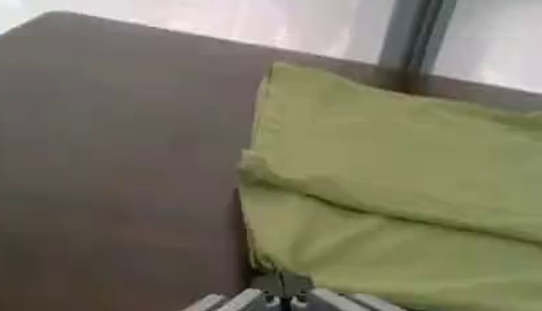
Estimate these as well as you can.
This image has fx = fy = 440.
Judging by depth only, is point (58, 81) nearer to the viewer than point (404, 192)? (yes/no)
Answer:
no
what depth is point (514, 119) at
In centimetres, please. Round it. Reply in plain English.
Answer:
Seen from the camera, point (514, 119) lies at a depth of 48 cm.
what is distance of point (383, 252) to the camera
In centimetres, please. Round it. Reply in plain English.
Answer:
Point (383, 252) appears at a camera distance of 27 cm.
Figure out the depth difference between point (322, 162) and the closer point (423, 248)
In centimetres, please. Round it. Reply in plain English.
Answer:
Along the optical axis, point (322, 162) lies beyond point (423, 248) by 7 cm.
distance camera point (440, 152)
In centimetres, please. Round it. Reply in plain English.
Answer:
The estimated depth of point (440, 152) from the camera is 40 cm.
